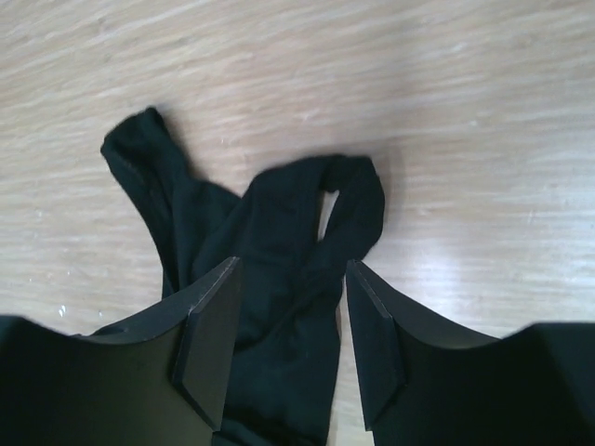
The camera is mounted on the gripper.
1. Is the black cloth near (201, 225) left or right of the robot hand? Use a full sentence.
To line up with the black cloth near (201, 225), the gripper must shift left.
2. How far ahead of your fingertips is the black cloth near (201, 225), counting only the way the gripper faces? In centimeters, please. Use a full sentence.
In the pointing direction, the distance still to close between the jaws and the black cloth near (201, 225) is 10.0 cm.
